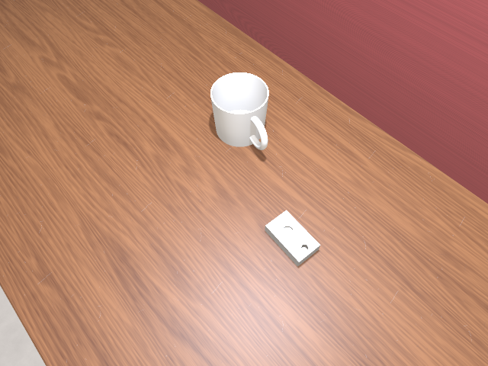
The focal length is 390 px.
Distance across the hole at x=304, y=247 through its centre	0.009 metres
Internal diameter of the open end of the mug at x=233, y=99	0.078 metres
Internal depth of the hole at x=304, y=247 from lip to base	0.008 metres
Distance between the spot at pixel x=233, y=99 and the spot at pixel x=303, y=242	0.255 metres
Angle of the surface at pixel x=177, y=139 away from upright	90 deg
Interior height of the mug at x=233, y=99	0.072 metres
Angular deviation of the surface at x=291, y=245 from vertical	89 deg
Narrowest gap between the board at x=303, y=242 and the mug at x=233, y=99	0.095 metres
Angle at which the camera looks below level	57 deg
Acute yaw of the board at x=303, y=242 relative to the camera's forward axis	39 deg
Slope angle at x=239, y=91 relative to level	87 deg
